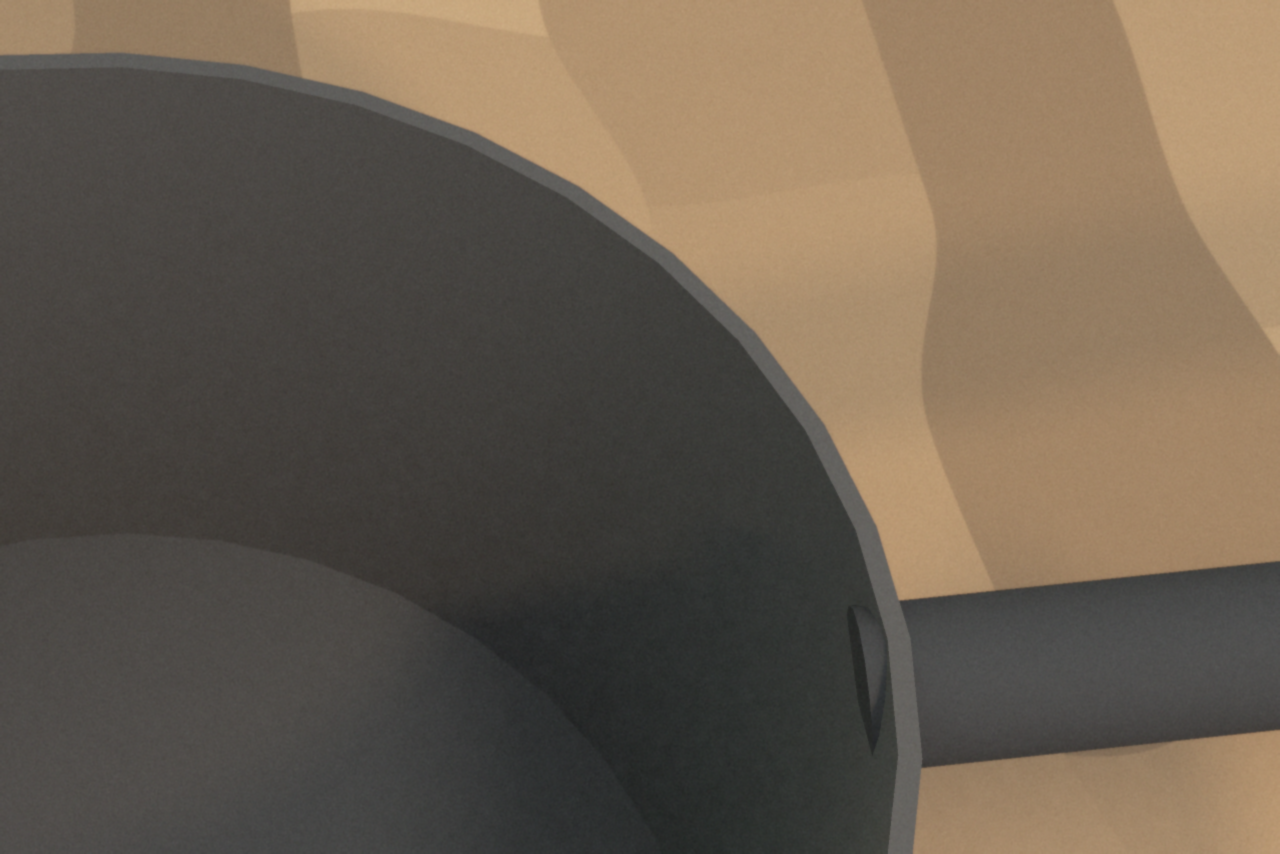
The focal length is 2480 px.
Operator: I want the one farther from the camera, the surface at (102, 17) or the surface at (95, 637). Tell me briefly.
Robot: The more distant is the surface at (102, 17).
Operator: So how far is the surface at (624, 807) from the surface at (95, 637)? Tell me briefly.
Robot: That's roughly 9.5 cm.
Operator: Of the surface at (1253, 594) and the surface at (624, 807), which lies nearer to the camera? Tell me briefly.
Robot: The surface at (1253, 594) is closer to the camera.
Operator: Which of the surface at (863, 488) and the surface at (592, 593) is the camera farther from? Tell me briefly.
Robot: I'd go with the surface at (863, 488).
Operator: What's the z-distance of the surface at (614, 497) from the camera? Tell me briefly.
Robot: 38.4 cm, roughly.
